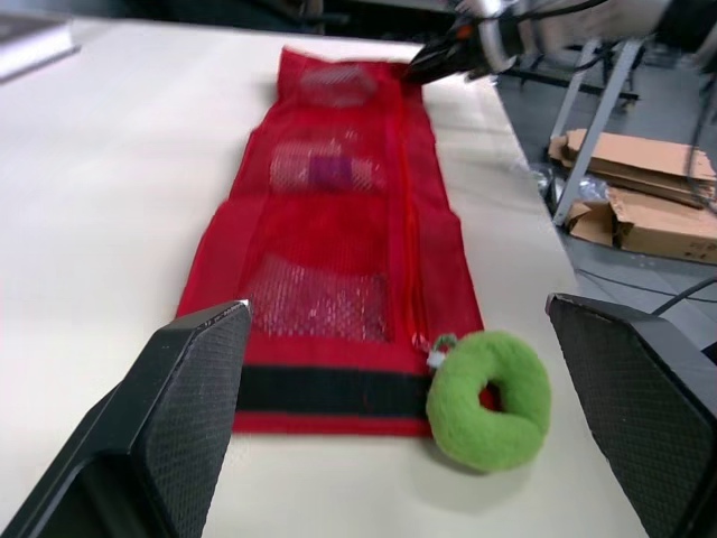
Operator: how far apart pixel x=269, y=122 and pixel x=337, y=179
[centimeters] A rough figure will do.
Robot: 11 cm
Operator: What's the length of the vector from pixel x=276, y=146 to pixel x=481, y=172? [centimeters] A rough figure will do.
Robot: 17 cm
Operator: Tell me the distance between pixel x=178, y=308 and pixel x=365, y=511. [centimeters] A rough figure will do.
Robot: 14 cm
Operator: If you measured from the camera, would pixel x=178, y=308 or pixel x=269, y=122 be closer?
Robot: pixel x=178, y=308
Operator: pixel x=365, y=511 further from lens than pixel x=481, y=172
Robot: no
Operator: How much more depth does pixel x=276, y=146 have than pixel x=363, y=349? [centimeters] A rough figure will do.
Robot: 12 cm
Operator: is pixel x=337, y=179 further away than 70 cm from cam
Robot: no
